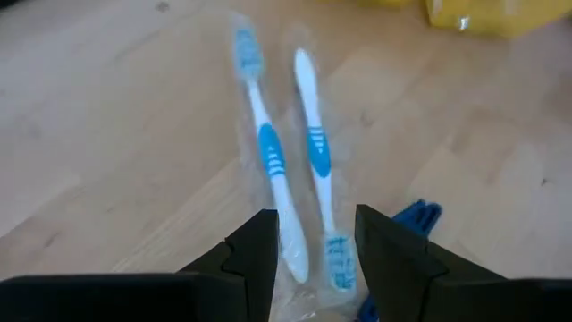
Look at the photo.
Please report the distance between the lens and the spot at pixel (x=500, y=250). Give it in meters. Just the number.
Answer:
0.197
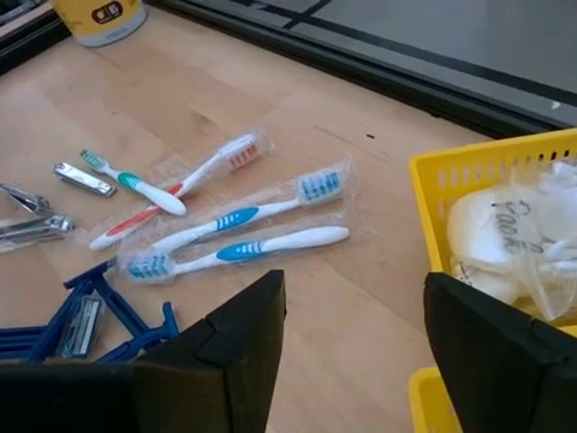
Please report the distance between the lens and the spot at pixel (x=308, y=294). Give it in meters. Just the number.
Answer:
0.251
